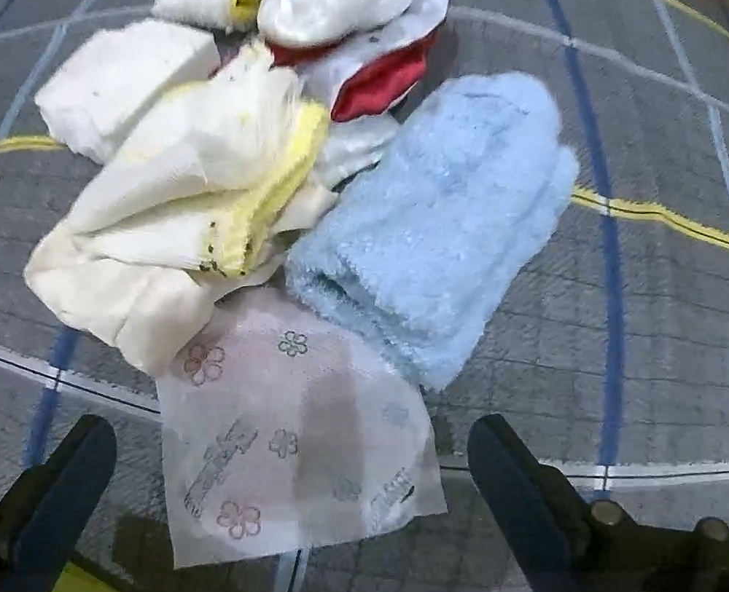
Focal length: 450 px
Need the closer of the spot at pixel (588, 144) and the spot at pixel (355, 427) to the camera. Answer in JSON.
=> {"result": "spot at pixel (355, 427)"}
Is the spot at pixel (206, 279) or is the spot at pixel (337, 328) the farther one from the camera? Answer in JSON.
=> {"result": "spot at pixel (337, 328)"}
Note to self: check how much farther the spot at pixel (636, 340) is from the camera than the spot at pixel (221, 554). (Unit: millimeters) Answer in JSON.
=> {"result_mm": 42}
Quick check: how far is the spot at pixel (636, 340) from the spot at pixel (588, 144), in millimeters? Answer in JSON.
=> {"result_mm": 90}
